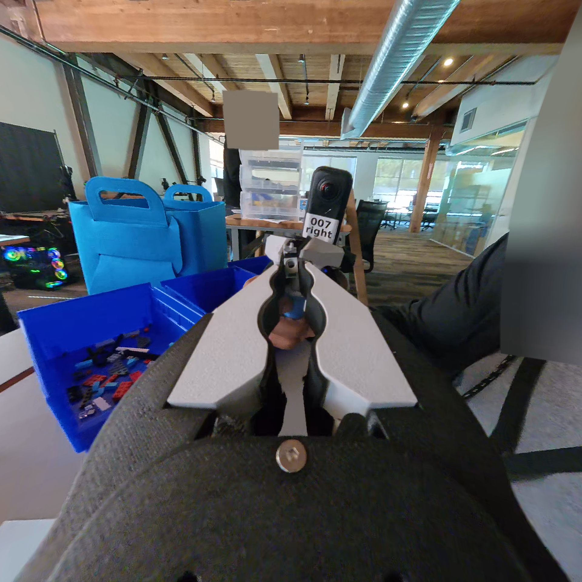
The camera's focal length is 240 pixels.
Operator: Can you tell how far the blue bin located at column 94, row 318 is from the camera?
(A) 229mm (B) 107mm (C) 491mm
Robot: C
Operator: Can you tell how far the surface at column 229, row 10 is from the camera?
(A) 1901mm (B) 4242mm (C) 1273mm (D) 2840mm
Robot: D
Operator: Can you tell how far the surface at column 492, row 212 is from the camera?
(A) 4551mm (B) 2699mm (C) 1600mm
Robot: A
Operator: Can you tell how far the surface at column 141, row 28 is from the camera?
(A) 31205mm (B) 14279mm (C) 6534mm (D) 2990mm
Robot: D
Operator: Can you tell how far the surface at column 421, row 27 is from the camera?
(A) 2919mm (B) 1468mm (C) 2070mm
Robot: C
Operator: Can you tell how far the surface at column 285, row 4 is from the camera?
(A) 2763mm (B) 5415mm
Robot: A
